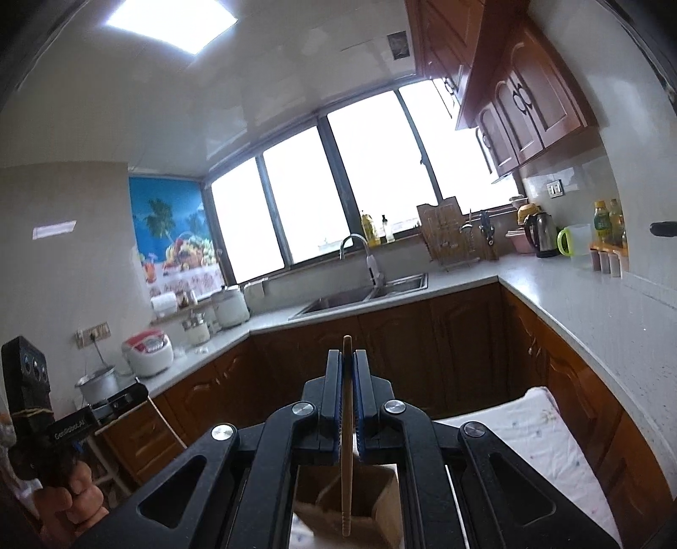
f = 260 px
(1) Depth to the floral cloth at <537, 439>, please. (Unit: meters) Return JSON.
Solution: {"value_m": 0.3}
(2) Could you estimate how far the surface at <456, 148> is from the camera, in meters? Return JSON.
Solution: {"value_m": 1.6}
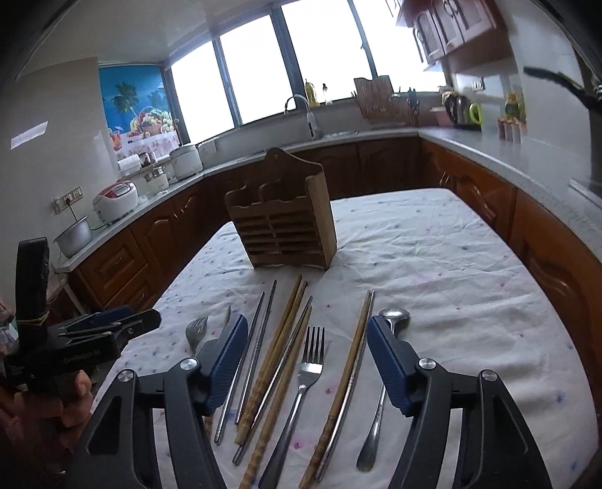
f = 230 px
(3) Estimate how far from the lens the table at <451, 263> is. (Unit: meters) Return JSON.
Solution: {"value_m": 0.3}
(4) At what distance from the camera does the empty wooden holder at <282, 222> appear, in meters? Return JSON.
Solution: {"value_m": 0.3}
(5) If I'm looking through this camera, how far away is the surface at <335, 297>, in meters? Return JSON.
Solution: {"value_m": 0.3}
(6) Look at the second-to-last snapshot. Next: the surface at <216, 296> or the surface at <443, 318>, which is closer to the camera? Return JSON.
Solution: {"value": "surface at <443, 318>"}
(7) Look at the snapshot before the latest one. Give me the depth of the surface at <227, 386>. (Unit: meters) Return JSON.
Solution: {"value_m": 1.3}
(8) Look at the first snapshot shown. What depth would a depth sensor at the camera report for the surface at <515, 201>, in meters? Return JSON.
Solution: {"value_m": 1.4}
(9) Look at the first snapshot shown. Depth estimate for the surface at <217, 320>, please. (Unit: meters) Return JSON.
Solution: {"value_m": 1.8}
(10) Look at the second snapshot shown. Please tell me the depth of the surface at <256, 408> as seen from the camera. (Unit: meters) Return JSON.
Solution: {"value_m": 0.2}
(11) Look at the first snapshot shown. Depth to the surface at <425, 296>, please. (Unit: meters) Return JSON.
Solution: {"value_m": 1.2}
